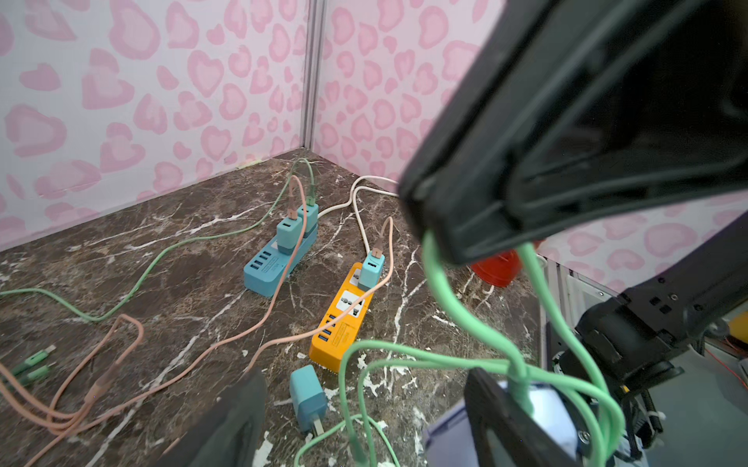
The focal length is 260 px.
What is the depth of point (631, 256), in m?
0.565
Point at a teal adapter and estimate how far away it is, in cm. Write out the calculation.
Position in the image: (372, 266)
Endpoints: (366, 290), (375, 256)
Span in pixels = sqrt((375 - 366)^2 + (290 - 256)^2) = 35 px
Real span ≈ 5.0 cm
Distance = focal length * real span / span in pixels = 260 * 5.0 / 35 = 37.1 cm
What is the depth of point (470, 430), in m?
0.106
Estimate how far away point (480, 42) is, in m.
0.545
